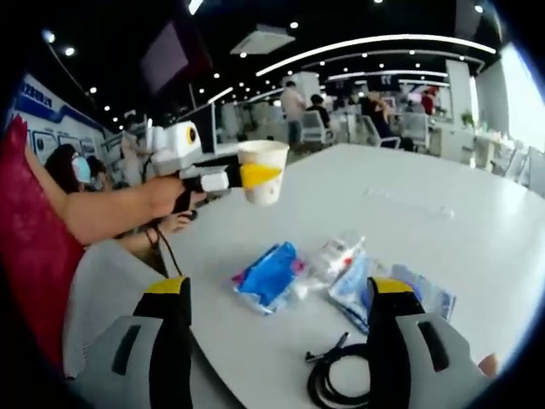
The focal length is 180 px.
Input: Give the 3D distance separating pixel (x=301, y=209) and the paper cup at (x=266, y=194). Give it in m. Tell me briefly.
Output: Around 0.276 m, point to point.
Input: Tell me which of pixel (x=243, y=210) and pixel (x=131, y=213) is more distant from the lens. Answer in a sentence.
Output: Pixel (x=243, y=210) is the more distant one.
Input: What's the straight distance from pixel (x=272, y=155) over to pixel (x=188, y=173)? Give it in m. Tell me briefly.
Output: Estimated: 0.112 m.
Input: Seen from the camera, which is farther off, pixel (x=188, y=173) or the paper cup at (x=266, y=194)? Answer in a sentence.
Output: The farther one is the paper cup at (x=266, y=194).
